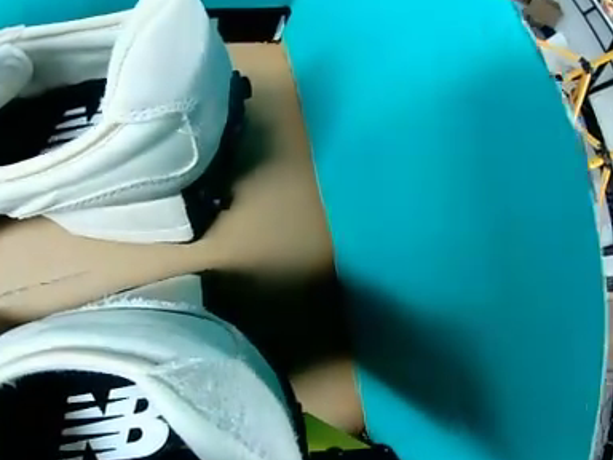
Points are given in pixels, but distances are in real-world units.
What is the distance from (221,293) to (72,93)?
0.135 meters

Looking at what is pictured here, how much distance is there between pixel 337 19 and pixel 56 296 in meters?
0.205

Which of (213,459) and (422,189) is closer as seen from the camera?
(213,459)

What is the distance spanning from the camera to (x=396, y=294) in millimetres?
135

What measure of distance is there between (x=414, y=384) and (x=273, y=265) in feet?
0.320

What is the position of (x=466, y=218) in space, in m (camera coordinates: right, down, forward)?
(0.048, -0.005, 0.093)

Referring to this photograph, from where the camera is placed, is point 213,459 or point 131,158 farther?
point 131,158

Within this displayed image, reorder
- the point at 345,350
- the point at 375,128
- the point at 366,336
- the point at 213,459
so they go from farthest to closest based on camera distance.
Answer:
the point at 345,350, the point at 366,336, the point at 375,128, the point at 213,459

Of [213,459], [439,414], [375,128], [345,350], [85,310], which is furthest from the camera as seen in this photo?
[345,350]

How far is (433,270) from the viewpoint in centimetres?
11.1

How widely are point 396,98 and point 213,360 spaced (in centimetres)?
10.5

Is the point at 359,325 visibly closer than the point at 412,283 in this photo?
No

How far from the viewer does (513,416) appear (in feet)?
0.243

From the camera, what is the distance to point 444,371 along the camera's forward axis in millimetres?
107

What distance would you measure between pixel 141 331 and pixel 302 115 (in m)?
0.163

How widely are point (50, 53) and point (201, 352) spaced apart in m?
0.139

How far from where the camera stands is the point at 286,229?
19.0 centimetres

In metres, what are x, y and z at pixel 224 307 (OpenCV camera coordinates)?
(-0.044, 0.041, 0.173)

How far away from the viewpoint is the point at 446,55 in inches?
3.37

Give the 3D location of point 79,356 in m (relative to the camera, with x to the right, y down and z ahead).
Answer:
(-0.061, 0.031, 0.069)

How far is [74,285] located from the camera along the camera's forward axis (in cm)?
15.2

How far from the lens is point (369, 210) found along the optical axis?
14.7 centimetres

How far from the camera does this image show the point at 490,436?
0.267 feet
